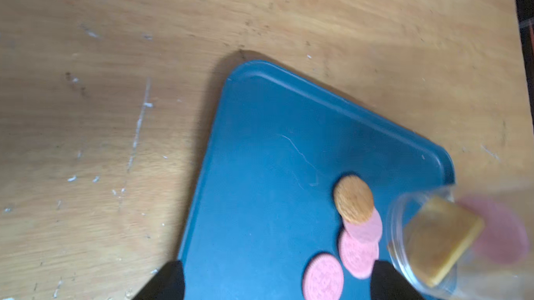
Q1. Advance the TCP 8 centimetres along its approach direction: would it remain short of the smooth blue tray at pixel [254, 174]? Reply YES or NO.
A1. YES

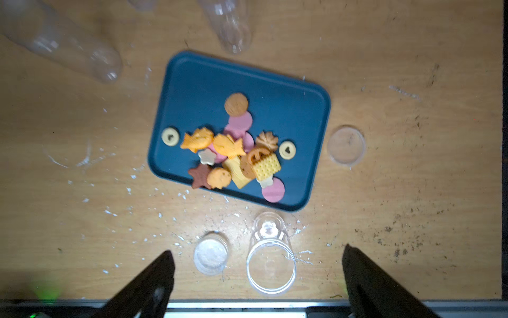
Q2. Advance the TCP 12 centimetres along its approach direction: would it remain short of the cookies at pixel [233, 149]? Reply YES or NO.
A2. YES

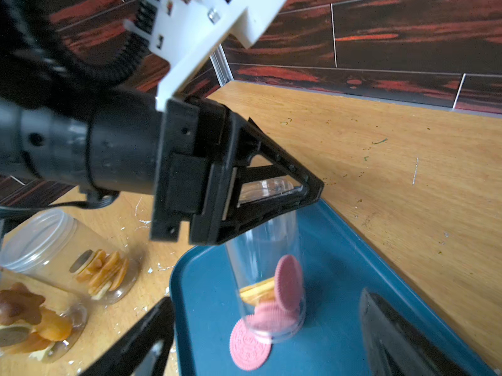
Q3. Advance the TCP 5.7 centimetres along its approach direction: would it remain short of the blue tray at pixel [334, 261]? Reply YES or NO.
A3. YES

